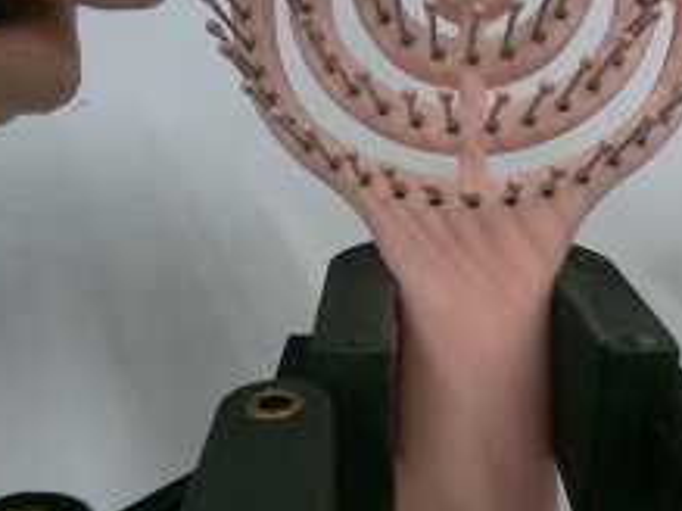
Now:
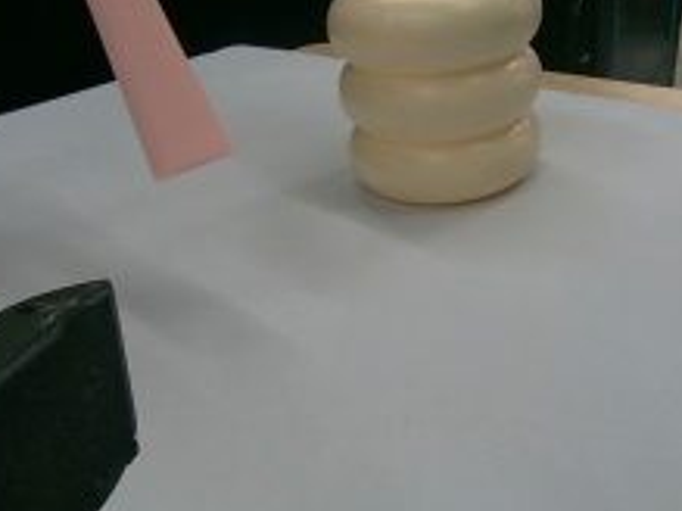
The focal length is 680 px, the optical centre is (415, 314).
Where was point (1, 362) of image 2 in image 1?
on the gripper
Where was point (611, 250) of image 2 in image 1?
out of view
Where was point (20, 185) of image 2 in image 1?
[251, 112]
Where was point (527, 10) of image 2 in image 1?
out of view
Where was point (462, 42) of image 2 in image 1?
out of view
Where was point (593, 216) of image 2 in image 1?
out of view
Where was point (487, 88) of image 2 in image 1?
out of view
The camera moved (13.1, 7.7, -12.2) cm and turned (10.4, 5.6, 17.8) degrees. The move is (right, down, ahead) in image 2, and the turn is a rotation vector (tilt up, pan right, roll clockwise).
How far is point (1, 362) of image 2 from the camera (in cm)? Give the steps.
Match in image 1: it moves with the camera, so can't triangulate
Depth ≈ 6.7 cm
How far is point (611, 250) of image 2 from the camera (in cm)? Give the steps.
Match in image 1: out of view, so can't triangulate
Depth ≈ 29.3 cm
